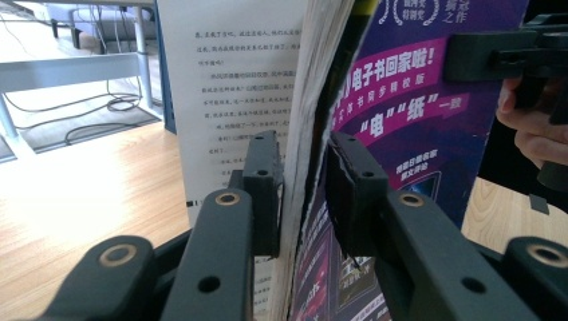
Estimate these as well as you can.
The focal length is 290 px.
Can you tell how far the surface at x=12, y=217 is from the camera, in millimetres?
287 millimetres

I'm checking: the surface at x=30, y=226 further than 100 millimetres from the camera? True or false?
true

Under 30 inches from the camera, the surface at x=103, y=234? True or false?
true

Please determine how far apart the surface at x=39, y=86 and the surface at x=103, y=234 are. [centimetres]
163.3 centimetres

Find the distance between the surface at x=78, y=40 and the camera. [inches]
114.4 inches

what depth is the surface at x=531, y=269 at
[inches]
2.2 inches

